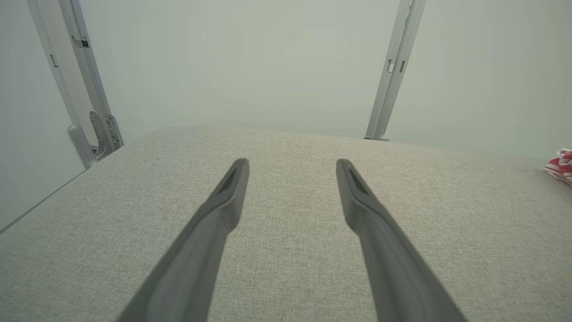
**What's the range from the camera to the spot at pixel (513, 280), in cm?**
19.4

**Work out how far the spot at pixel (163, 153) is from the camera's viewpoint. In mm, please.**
338

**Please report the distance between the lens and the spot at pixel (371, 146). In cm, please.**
41.1

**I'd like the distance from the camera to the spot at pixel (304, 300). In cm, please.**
17.4

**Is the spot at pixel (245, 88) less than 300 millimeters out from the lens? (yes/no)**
No

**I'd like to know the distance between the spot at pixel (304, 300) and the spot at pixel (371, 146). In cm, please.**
30.8

